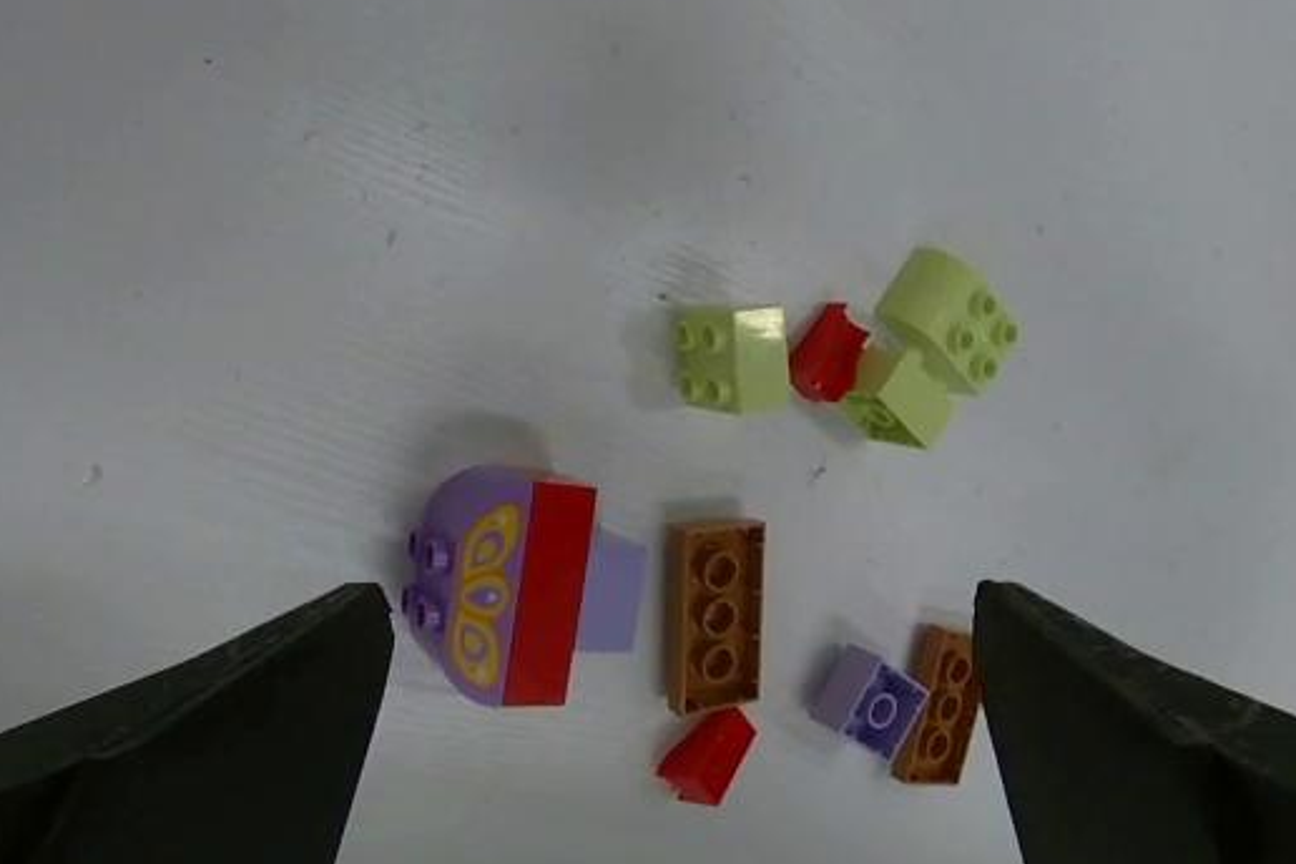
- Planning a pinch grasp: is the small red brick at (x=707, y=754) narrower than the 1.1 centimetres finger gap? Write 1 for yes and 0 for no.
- 0
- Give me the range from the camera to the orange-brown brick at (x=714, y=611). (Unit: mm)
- 335 millimetres
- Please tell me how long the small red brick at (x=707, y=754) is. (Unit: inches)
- 1.4 inches
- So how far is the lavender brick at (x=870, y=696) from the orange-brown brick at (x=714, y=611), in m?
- 0.072 metres
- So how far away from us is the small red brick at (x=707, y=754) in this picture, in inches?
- 13.1 inches
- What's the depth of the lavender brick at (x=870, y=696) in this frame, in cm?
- 36.2 centimetres
